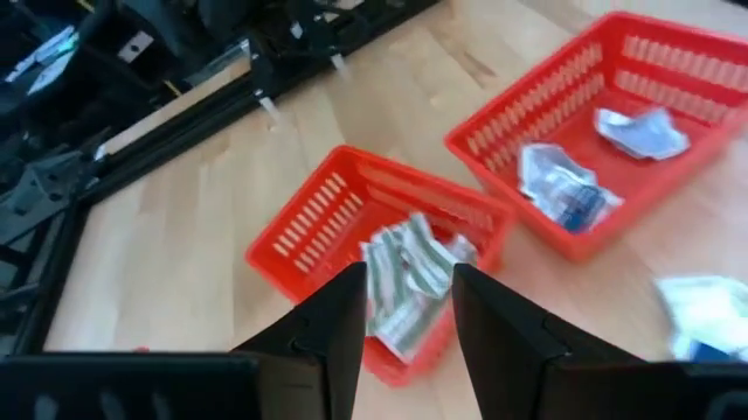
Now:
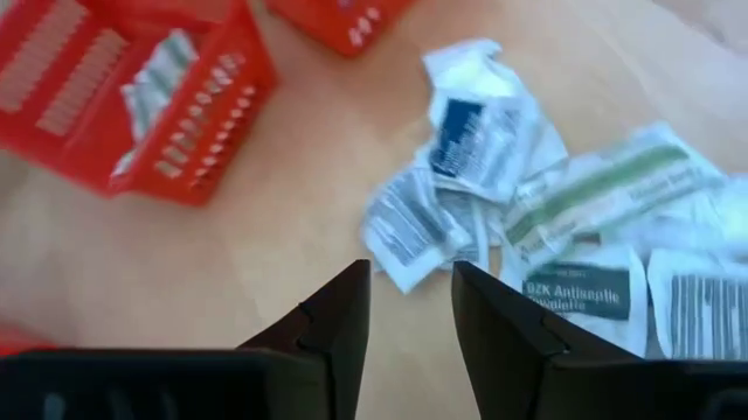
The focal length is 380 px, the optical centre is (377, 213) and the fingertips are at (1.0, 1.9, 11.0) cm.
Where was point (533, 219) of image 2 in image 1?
out of view
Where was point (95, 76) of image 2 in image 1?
[336, 229]
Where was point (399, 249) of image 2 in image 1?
out of view
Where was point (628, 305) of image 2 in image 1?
out of view
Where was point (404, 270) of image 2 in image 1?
out of view
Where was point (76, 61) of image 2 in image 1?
[328, 218]
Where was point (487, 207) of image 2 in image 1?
out of view
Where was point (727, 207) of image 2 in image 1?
out of view
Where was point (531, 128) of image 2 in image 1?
out of view
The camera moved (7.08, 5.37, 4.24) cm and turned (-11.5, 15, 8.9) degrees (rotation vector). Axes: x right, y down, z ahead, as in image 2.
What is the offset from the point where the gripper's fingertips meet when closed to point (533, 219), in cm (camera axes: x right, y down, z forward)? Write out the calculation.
In image 1: out of view, so can't triangulate
Estimated depth ≈ 15.2 cm
Right of the camera = (x - centre x) · depth / focal length = (533 - 377) · 15.2 / 380 = 6.2 cm
Down from the camera = (y - centre y) · depth / focal length = (219 - 213) · 15.2 / 380 = 0.2 cm
Offset = (right, down, depth) - fingertips = (6.2, 0.2, 15.2) - (1.0, 1.9, 11.0) = (5.2, -1.7, 4.2) cm
Would closing now pinch that exact spot? no
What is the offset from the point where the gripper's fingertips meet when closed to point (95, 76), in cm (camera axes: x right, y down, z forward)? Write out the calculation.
In image 1: (336, 229)
Lens distortion: small
Corrected for the turn = (336, 229) rotated by (11.5, -15, -8.9) degrees = (226, 165)
Shift in x = 226 - 95 = 131 px
Pixels from centre = 226 - 377 = -151 px
Depth = (focal length · move right - pixels from centre · move ahead) / shift = (380 · 7.08 - (-151) · 4.24) / 131 = (2690.4 - (-640.24)) / 131 = 3330.64 / 131 = 25.4 cm
Right of the camera ≈ -19.1 cm
Down from the camera ≈ -9.3 cm
Offset = (right, down, depth) - fingertips = (-19.1, -9.3, 25.4) - (1.0, 1.9, 11.0) = (-20.1, -11.2, 14.4) cm
Would closing now pinch that exact spot? no
